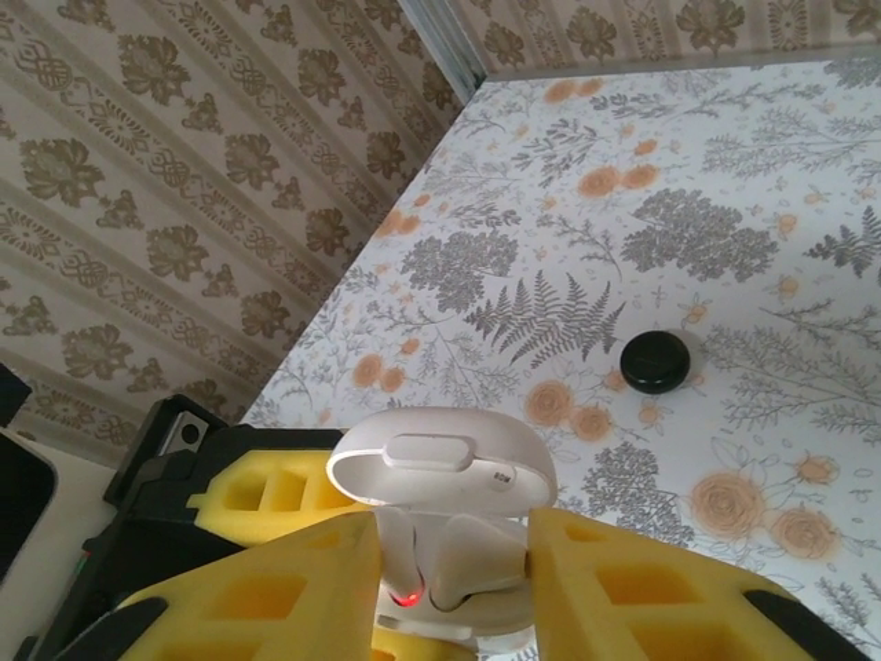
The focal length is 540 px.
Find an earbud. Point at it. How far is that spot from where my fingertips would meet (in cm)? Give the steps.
Where the fingertips would meet: at (451, 534), depth ~ 9.3 cm
Earbud: at (482, 558), depth ~ 9.2 cm
Ahead = object depth - fingertip depth = 9.2 - 9.3 = -0.1 cm
Right of the fingertips ~ 0.5 cm
Down from the fingertips ~ 0.3 cm
Distance = sqrt(ahead**2 + right**2 + down**2) = sqrt((-0.1)**2 + 0.5**2 + 0.3**2) = 0.6 cm
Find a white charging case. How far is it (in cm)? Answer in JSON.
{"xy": [438, 464], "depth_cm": 9.5}
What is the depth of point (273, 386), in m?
0.651
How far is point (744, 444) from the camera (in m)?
0.345
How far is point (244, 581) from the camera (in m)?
0.070
